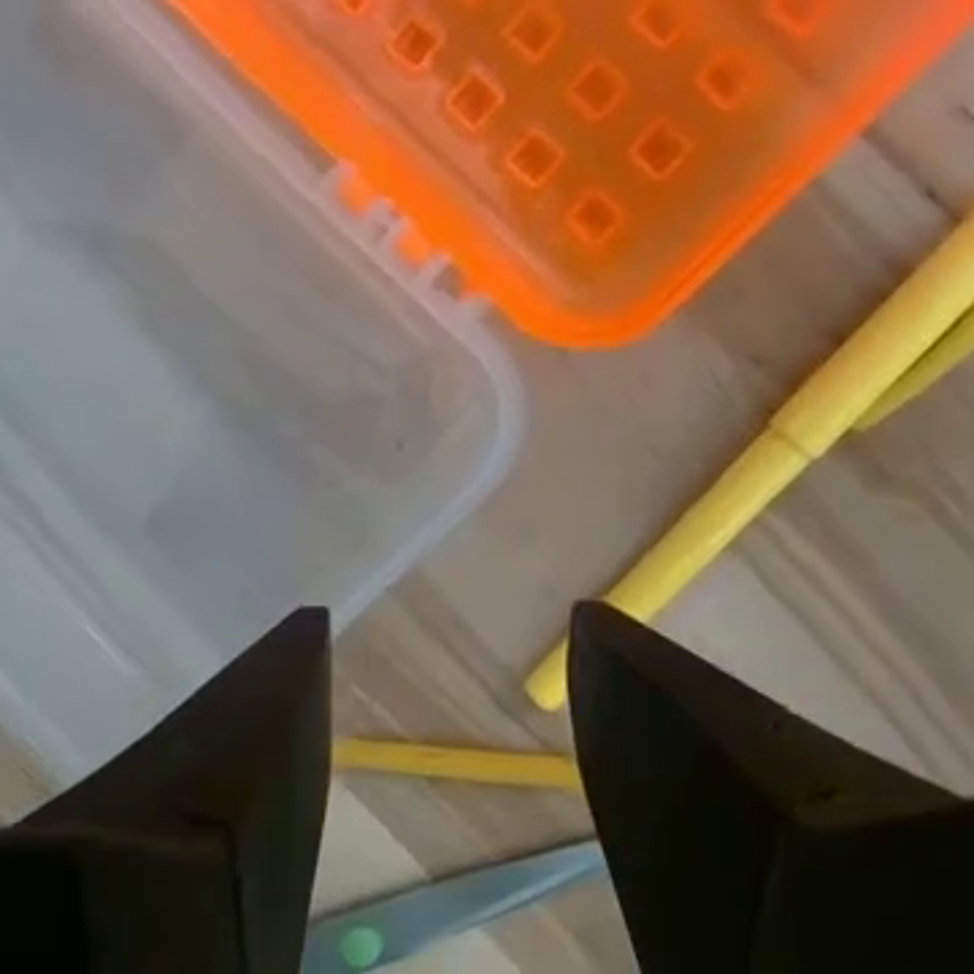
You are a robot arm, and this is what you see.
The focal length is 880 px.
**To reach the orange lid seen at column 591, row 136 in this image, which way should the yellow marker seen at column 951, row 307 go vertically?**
up

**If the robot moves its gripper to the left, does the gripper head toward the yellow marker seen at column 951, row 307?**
nope

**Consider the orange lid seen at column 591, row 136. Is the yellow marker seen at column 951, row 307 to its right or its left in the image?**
right

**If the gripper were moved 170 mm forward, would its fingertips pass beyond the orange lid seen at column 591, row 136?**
yep

